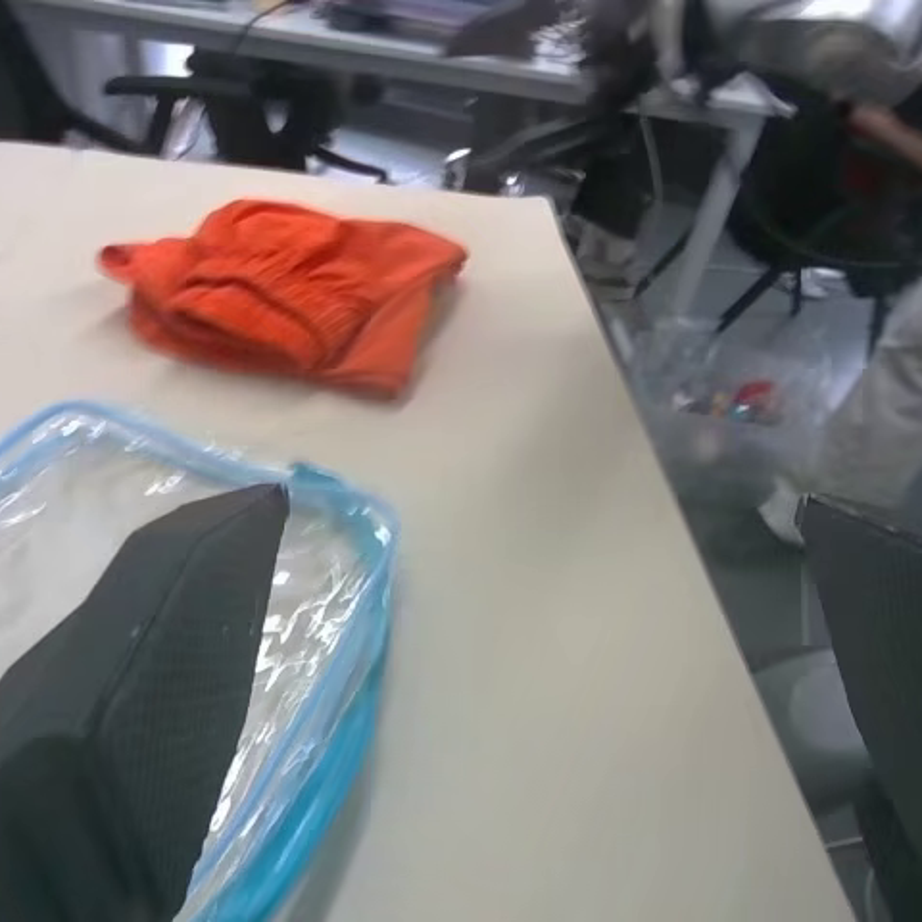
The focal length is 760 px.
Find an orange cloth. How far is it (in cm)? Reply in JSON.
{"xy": [283, 289], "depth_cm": 45.8}
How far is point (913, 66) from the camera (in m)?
0.344
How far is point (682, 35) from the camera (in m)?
0.377
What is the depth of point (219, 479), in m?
0.355
